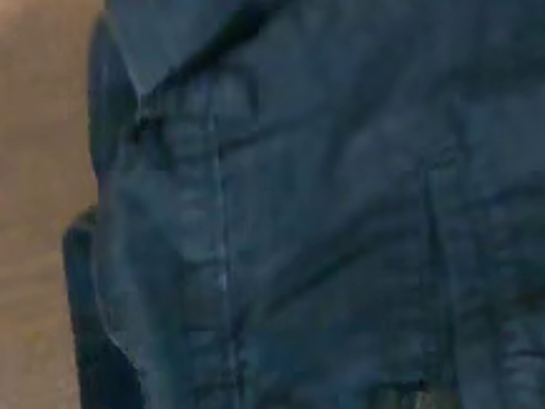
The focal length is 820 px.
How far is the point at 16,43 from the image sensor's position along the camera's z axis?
0.292 m

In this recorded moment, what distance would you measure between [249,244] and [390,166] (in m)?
0.046

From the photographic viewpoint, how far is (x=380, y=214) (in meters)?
0.237

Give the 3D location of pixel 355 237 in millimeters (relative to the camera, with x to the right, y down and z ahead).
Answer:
(25, 9, 237)

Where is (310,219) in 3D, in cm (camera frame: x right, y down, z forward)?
(1.2, 0.4, 24.0)

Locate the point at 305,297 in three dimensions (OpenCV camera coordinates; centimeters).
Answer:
(1.0, 2.6, 23.6)

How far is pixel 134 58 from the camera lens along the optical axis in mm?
251

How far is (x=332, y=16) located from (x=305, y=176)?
0.050m

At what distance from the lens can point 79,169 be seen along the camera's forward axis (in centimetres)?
29.1

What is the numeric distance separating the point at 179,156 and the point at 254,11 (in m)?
0.051

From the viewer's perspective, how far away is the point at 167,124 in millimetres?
244

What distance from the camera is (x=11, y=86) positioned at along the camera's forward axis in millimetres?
292

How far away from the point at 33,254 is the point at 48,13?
0.082 meters

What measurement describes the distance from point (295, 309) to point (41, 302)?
0.319 ft

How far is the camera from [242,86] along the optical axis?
0.245 meters

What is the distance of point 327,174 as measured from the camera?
0.241m

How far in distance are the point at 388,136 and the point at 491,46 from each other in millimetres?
42

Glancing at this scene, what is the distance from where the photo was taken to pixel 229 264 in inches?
9.38
